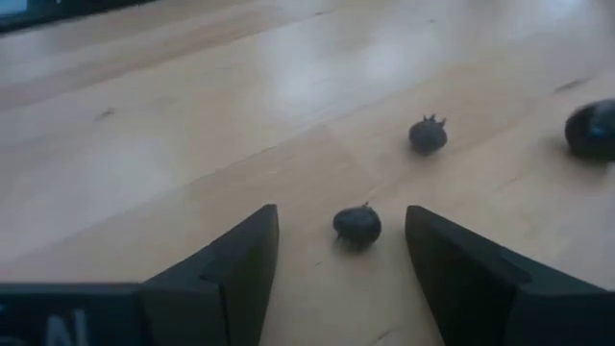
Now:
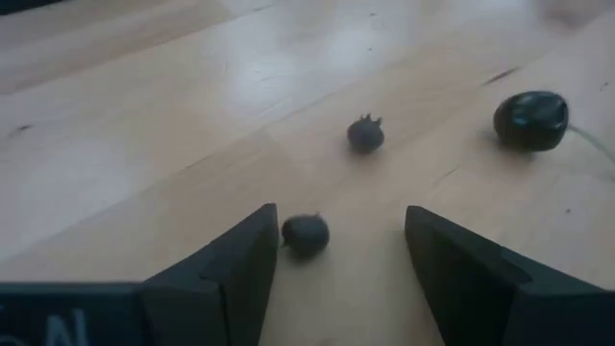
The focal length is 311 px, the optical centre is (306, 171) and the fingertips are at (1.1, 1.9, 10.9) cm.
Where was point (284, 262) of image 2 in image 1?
[336, 252]
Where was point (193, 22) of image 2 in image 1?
[256, 24]
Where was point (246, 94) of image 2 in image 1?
[303, 93]
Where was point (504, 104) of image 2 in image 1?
[578, 112]
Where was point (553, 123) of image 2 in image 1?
out of view
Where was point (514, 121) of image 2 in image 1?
[590, 130]
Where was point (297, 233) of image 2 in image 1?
[349, 224]
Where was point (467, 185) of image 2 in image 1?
[531, 192]
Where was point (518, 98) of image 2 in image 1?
[594, 106]
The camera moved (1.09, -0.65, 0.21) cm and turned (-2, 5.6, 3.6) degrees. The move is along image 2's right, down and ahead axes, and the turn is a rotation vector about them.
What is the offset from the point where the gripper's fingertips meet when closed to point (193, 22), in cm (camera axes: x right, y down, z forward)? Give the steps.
Match in image 1: (256, 24)
Lens distortion: small
Without the rotation = (256, 24) rotated by (2, -5.6, -3.6) degrees = (213, 12)
Shift in x = 213 - 193 = 20 px
Pixels from centre = 213 - 306 = -93 px
Depth = (focal length * move right - pixels from centre * move ahead) / shift = (311 * 1.09 - (-93) * 0.21) / 20 = (338.99 - (-19.53)) / 20 = 358.52 / 20 = 17.9 cm
Right of the camera ≈ -6.6 cm
Down from the camera ≈ -8.7 cm
From the fingertips = (right, down, depth) - fingertips = (-6.6, -8.7, 17.9) - (1.1, 1.9, 10.9) = (-7.7, -10.6, 7.0) cm
Would the fingertips close on that exact spot? no
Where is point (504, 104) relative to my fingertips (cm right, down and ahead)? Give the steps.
Match in image 1: (578, 112)
Lens distortion: small
Without the rotation = (578, 112) rotated by (2, -5.6, -3.6) degrees = (526, 91)
Shift in x = 526 - 504 = 22 px
Pixels from centre = 526 - 306 = 220 px
Depth = (focal length * move right - pixels from centre * move ahead) / shift = (311 * 1.09 - 220 * 0.21) / 22 = (338.99 - 46.2) / 22 = 292.79 / 22 = 13.3 cm
Right of the camera = (x - centre x) * depth / focal length = (504 - 306) * 13.3 / 311 = 8.5 cm
Down from the camera = (y - centre y) * depth / focal length = (104 - 171) * 13.3 / 311 = -2.9 cm
From the fingertips = (right, down, depth) - fingertips = (8.5, -2.9, 13.3) - (1.1, 1.9, 10.9) = (7.4, -4.8, 2.4) cm
Would the fingertips close on that exact spot? no
